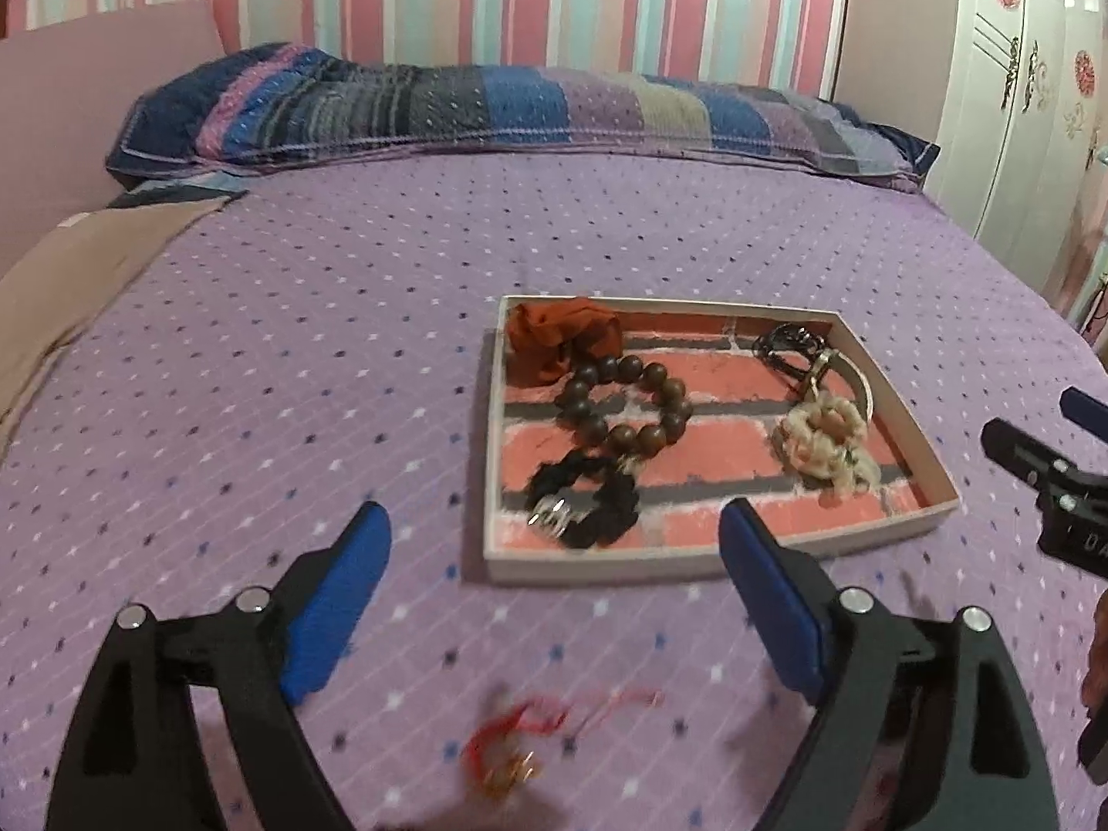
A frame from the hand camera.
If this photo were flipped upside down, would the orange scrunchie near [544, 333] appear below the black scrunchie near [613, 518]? Yes
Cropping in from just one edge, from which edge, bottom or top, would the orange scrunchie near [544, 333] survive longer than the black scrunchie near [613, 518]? Bottom
